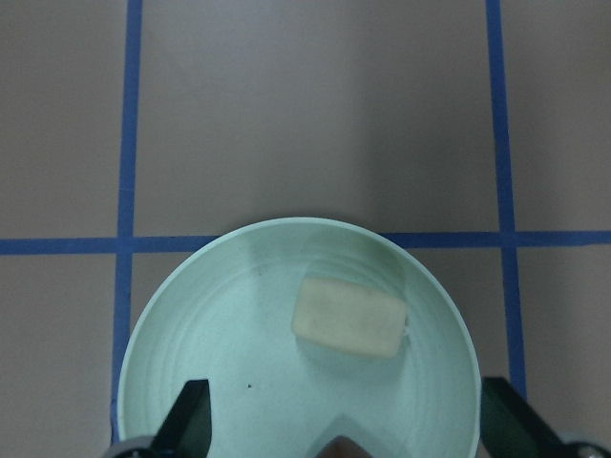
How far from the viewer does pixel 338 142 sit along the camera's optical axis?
0.281 metres

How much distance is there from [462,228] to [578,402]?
126mm

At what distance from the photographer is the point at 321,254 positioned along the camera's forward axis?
26.6 centimetres

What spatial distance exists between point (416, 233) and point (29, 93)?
26.1 cm

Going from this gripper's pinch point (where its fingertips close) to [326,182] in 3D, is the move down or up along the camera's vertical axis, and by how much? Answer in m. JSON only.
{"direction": "up", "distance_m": 0.087}

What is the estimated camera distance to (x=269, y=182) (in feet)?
0.910

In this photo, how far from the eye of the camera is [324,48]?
0.288 metres

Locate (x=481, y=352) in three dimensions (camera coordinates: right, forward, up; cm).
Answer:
(10.5, 27.0, -7.6)

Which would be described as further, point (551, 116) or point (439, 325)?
point (551, 116)

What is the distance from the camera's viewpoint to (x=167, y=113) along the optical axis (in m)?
0.280

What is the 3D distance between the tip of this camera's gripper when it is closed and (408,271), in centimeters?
10.9

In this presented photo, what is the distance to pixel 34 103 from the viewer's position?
0.914ft

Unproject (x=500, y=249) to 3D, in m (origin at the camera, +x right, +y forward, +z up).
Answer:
(0.120, 0.277, -0.013)

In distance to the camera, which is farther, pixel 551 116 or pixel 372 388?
pixel 551 116

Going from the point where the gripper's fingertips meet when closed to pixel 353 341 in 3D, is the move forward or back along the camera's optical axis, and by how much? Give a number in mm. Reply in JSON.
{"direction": "forward", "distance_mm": 81}

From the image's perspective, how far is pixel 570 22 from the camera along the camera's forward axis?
0.294m

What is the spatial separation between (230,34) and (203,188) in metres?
0.103

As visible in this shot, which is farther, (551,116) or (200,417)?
(551,116)

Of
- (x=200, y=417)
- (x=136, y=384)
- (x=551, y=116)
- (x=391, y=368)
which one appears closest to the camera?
(x=200, y=417)

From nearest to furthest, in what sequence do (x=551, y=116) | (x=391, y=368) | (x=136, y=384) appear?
(x=136, y=384)
(x=391, y=368)
(x=551, y=116)

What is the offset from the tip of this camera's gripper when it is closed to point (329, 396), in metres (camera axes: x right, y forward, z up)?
(0.000, 0.101, -0.041)

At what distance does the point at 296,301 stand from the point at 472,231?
0.120 m

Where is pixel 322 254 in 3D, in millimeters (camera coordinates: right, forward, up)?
(8, 266, -16)

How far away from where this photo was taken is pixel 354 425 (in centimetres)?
26.0

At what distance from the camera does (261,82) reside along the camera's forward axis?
0.284 m

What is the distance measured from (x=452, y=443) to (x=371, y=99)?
0.692 feet

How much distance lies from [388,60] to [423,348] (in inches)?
7.23
